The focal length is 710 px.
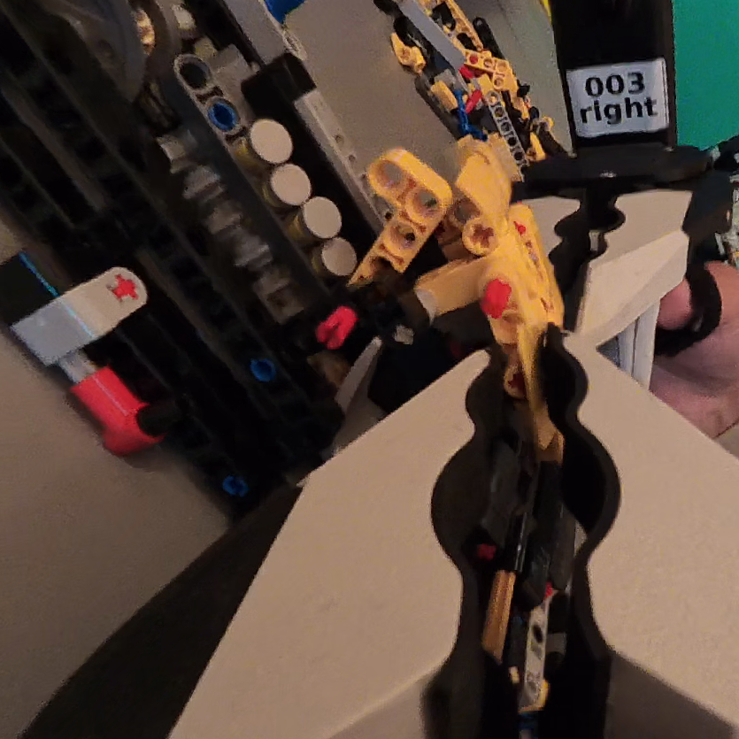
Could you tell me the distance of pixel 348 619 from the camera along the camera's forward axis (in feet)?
0.252

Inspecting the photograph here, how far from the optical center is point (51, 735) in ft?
0.233

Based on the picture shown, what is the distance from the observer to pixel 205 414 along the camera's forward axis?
143 mm

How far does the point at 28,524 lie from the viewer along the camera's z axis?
12.3 cm

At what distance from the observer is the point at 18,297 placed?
0.128 metres

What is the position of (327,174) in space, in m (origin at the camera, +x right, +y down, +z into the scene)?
(-0.006, -0.039, 0.153)

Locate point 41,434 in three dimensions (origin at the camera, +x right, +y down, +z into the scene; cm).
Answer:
(-5.0, 1.1, 13.1)

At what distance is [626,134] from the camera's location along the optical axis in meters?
0.290

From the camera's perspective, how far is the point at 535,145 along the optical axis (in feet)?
1.265

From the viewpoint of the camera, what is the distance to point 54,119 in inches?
5.18

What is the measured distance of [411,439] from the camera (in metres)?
0.104

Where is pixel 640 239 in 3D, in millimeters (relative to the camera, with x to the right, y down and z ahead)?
(82, -39, 203)
